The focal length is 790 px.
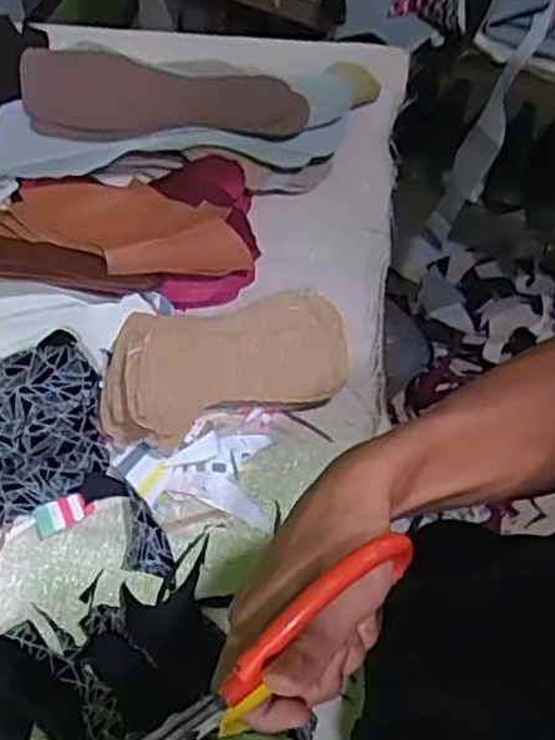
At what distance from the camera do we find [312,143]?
0.724 m

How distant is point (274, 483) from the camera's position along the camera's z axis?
616 millimetres

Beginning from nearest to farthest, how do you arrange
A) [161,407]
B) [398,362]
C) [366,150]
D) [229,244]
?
1. [161,407]
2. [229,244]
3. [366,150]
4. [398,362]

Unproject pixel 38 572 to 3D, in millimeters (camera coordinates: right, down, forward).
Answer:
(-180, 152, 564)

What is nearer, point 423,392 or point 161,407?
point 161,407

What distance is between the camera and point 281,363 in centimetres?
61.4

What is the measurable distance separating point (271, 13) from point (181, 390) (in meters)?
0.685

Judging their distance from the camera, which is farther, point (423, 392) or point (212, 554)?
point (423, 392)

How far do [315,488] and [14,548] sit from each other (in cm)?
30.4

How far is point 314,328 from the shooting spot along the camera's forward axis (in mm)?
619

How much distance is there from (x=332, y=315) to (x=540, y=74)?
1.742 feet

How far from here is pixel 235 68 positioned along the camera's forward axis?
0.764m

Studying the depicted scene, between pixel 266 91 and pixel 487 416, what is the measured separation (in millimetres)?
441

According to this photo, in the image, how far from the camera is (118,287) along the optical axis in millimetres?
639

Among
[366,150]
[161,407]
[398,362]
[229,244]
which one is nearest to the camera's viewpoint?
[161,407]

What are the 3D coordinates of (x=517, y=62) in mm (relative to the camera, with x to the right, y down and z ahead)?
(275, -353, 981)

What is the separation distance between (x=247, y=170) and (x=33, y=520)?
36.0cm

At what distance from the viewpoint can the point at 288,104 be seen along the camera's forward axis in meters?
0.740

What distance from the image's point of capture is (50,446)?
570 mm

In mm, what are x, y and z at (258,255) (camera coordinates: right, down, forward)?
(-19, -97, 699)

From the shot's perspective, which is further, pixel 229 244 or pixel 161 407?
pixel 229 244

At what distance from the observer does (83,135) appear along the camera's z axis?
0.704 meters

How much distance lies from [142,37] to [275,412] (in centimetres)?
40.8
